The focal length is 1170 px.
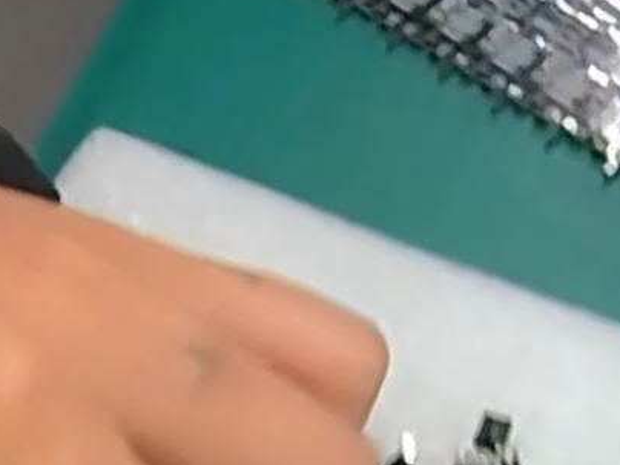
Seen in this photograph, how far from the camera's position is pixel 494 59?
278 mm

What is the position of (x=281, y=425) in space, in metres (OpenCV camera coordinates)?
(-0.004, 0.025, 0.153)

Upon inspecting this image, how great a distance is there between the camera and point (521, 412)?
0.212 metres

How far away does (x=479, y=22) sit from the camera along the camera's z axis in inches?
11.22

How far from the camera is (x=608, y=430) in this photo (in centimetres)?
20.8

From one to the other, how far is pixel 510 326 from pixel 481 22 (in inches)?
3.66

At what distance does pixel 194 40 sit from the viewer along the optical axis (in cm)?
32.1

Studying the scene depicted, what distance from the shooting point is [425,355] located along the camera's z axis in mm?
219

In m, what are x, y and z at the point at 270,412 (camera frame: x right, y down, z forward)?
(-0.005, 0.023, 0.152)

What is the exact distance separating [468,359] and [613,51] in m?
0.098

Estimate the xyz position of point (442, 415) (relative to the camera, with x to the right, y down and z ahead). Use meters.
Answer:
(0.024, 0.033, 0.212)

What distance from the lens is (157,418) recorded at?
146 millimetres

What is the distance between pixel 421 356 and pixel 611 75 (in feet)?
0.310

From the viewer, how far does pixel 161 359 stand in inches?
5.74

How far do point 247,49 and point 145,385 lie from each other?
0.179 m

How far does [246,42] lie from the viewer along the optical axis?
310mm

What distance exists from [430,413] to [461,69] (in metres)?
0.098
